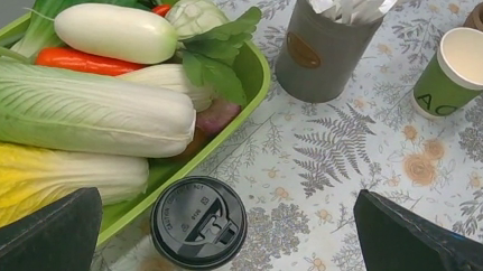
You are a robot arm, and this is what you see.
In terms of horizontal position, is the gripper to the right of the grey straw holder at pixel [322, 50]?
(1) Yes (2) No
(2)
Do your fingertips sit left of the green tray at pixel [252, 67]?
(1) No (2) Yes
(2)
